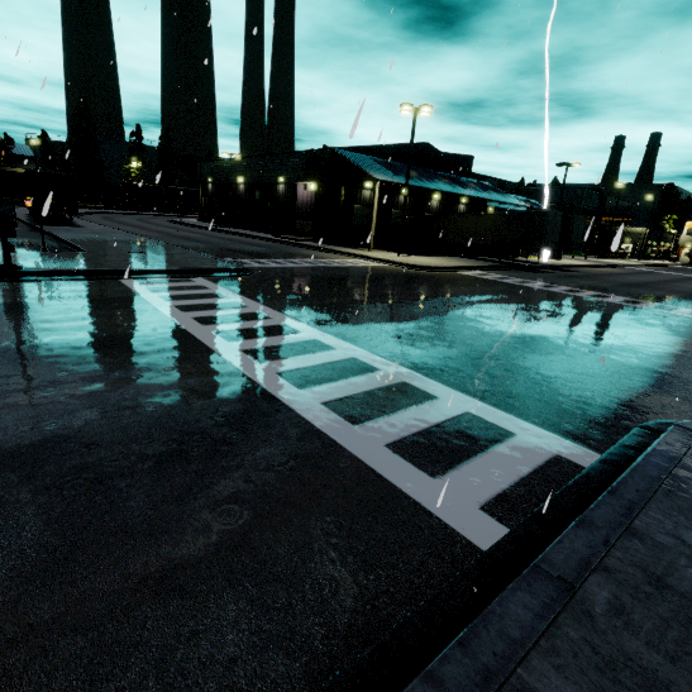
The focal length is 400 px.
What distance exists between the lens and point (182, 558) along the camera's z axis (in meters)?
3.36

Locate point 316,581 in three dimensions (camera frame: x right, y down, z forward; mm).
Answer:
(-229, 1860, 3252)

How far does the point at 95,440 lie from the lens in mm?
4849

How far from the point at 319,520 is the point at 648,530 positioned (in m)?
3.04

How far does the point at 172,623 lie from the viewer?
112 inches

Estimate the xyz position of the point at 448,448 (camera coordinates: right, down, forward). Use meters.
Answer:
(1.34, 1.33, 5.30)

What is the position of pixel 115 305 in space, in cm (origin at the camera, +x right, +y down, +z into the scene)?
(-608, -109, 1080)

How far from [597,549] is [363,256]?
1045 inches

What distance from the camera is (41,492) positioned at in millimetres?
3963

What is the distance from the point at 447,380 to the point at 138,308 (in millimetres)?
8176

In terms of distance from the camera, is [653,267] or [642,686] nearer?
[642,686]

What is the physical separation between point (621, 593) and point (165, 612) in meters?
3.34

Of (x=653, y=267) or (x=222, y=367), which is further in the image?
(x=653, y=267)

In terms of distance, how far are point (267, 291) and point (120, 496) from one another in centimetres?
1093

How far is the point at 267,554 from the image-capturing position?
11.4 ft

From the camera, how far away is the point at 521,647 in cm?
257

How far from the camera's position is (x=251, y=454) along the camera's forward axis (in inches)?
190

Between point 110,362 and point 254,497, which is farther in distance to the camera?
point 110,362

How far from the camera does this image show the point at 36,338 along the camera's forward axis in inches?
313

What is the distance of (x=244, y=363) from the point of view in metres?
7.59

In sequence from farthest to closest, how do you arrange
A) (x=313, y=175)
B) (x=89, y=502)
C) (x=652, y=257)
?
(x=652, y=257)
(x=313, y=175)
(x=89, y=502)

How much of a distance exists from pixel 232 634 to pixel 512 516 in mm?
2829

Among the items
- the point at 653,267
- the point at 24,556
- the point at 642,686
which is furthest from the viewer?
the point at 653,267
